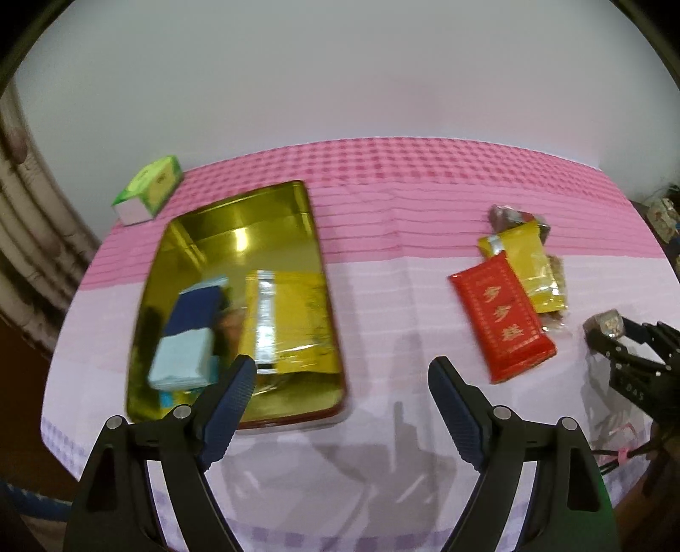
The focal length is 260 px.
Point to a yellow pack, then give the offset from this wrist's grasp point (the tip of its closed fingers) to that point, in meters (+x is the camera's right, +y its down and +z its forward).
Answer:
[289,323], offset (-0.037, -0.009, 0.054)

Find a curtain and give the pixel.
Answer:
[26, 238]

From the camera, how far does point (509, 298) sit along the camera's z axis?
18.4cm

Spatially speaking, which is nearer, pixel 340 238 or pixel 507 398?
pixel 507 398

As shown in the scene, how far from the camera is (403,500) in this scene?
0.131 metres

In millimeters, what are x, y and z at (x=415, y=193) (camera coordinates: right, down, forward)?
(95, -118, 307)

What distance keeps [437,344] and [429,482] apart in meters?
0.109

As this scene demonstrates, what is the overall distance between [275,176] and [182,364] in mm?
308

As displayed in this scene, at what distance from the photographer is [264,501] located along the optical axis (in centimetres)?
13.6

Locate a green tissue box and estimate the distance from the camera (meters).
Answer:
[149,189], 0.336 meters

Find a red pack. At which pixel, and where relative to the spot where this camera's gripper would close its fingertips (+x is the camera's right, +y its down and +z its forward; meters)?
(502,323), offset (0.130, -0.006, 0.049)

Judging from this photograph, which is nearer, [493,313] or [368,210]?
[493,313]

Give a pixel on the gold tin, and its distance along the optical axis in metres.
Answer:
(238, 221), 0.290 metres

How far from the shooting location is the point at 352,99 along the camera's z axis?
361 mm

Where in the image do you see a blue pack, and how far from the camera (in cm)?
(191, 323), 19.4 cm

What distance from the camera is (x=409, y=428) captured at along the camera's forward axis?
162mm

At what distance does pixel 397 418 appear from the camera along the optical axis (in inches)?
6.61

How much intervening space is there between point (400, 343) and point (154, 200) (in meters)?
0.448

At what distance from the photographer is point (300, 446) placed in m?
0.162

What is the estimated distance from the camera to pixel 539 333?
0.161 metres

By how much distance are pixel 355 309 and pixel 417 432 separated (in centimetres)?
11.4

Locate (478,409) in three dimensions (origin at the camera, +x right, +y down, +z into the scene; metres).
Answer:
(0.044, 0.040, 0.069)

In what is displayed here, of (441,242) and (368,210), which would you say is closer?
(441,242)
